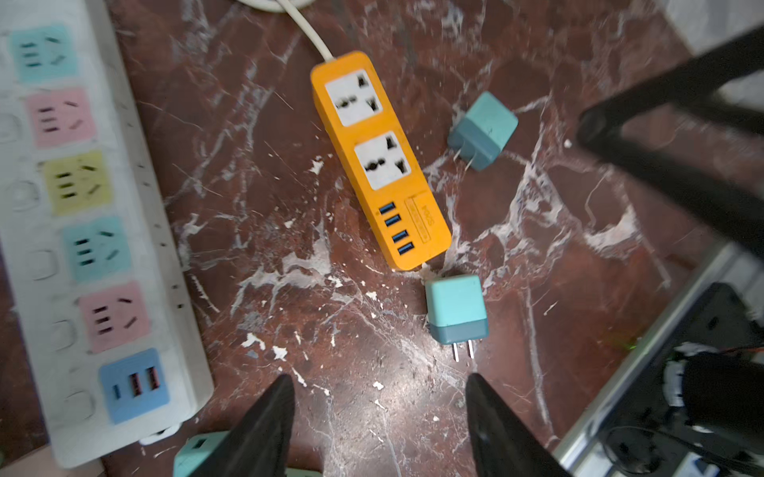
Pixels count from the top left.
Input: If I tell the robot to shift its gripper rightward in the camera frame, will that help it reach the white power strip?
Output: no
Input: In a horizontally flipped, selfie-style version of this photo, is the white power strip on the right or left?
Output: right
